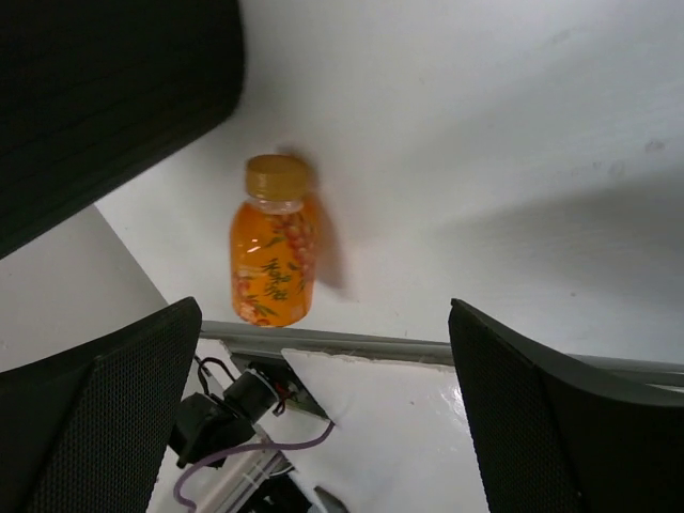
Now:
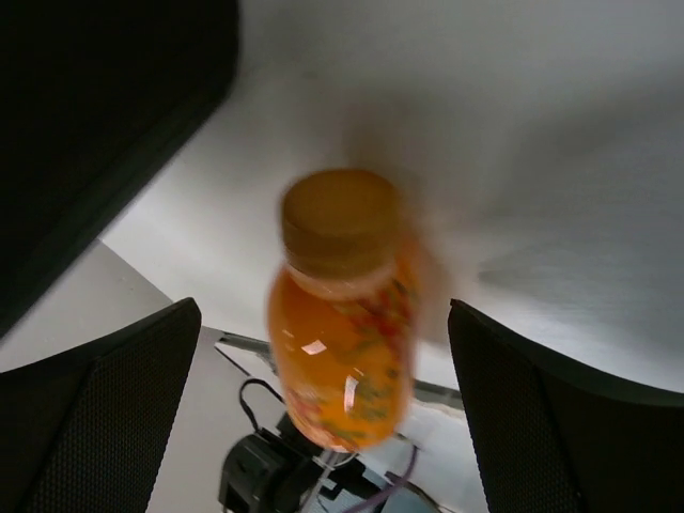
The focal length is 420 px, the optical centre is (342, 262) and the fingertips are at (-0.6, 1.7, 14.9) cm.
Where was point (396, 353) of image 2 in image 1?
[294, 253]
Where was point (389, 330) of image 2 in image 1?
[291, 237]
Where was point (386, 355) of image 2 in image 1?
[288, 252]
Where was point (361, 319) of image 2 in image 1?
[277, 225]
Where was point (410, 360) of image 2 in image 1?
[306, 277]
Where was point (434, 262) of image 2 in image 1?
[327, 220]
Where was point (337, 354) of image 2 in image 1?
[262, 246]
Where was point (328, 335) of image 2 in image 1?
[260, 233]
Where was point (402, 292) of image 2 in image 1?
[301, 220]
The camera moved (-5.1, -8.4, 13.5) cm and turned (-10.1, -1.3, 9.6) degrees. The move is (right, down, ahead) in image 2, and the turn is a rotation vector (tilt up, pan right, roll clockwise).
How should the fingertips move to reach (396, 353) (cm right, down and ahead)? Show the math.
Match in image 1: (294, 253)
Lens distortion: small
With the camera's turn undone = (294, 253) rotated by (10.1, 1.3, -9.6) degrees = (296, 186)
Disparity in y = 186 - 353 = -167 px
Pixels from centre = 186 - 262 = -76 px
Depth = (focal length · move down - pixels from centre · move ahead) / disparity = (420 · (-8.4) - (-76) · 13.5) / (-167) = (-3528 - (-1026)) / (-167) = -2502 / (-167) = 15.0 cm
Right of the camera = (x - centre x) · depth / focal length = (396 - 342) · 15.0 / 420 = 1.9 cm
Down from the camera = (y - centre y) · depth / focal length = (353 - 262) · 15.0 / 420 = 3.2 cm
From the fingertips = (right, down, depth) - fingertips = (1.9, 3.2, 15.0) - (-0.6, 1.7, 14.9) = (2.5, 1.5, 0.1) cm
Between the fingers? maybe
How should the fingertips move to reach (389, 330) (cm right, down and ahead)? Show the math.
Match in image 1: (291, 237)
Lens distortion: small
With the camera's turn undone = (291, 237) rotated by (10.1, 1.3, -9.6) degrees = (290, 170)
Disparity in y = 170 - 330 = -160 px
Pixels from centre = 170 - 262 = -92 px
Depth = (focal length · move down - pixels from centre · move ahead) / disparity = (420 · (-8.4) - (-92) · 13.5) / (-160) = (-3528 - (-1242)) / (-160) = -2286 / (-160) = 14.3 cm
Right of the camera = (x - centre x) · depth / focal length = (389 - 342) · 14.3 / 420 = 1.6 cm
Down from the camera = (y - centre y) · depth / focal length = (330 - 262) · 14.3 / 420 = 2.3 cm
From the fingertips = (right, down, depth) - fingertips = (1.6, 2.3, 14.3) - (-0.6, 1.7, 14.9) = (2.2, 0.6, -0.6) cm
Between the fingers? maybe
